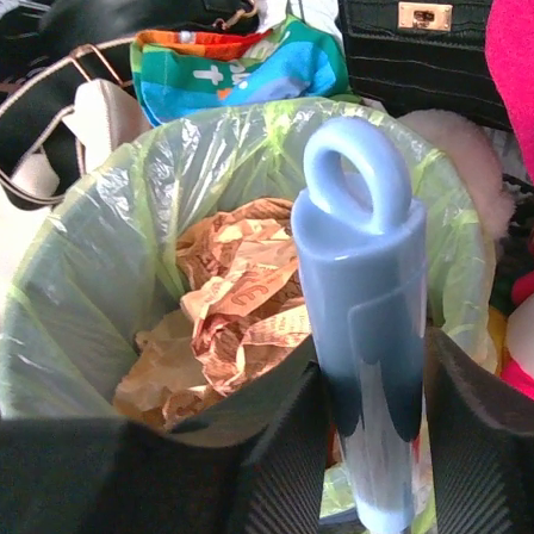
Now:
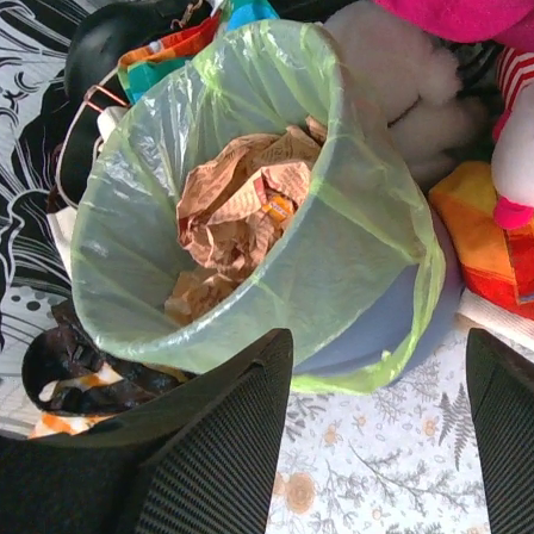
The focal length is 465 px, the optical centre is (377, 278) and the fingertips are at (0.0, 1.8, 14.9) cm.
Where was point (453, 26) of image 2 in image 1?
out of view
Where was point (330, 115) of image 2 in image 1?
[466, 292]
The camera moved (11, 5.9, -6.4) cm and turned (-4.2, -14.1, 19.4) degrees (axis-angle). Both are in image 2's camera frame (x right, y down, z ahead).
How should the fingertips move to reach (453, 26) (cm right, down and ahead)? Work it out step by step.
Match in image 1: out of view, so can't triangulate
Estimated depth ≈ 30.7 cm
Right of the camera ≈ 5.1 cm
Down from the camera ≈ -16.8 cm
From the fingertips = (right, down, depth) − fingertips = (5.1, -16.8, 30.7) − (0.0, 1.8, 14.9) = (5.1, -18.6, 15.8) cm
Would closing now pinch that exact spot? no
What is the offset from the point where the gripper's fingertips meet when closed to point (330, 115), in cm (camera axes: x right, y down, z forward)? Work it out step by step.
Match in image 1: (466, 292)
Lens distortion: small
Corrected for the turn = (466, 292) rotated by (4.2, 14.1, -19.4) degrees = (585, 205)
Disparity in x = 585 − 330 = 255 px
Pixels from centre = 585 − 377 = 208 px
Depth = (focal length × move right − pixels from centre × move ahead) ÷ disparity = (465 × 11 − 208 × (-6.4)) ÷ 255 = (5115 − (-1331.2)) ÷ 255 = 6446.2 ÷ 255 = 25.3 cm
Right of the camera = (x − centre x) × depth ÷ focal length = (330 − 377) × 25.3 ÷ 465 = -2.6 cm
Down from the camera = (y − centre y) × depth ÷ focal length = (115 − 278) × 25.3 ÷ 465 = -8.9 cm
From the fingertips = (right, down, depth) − fingertips = (-2.6, -8.9, 25.3) − (0.0, 1.8, 14.9) = (-2.6, -10.7, 10.4) cm
Would closing now pinch that exact spot? no
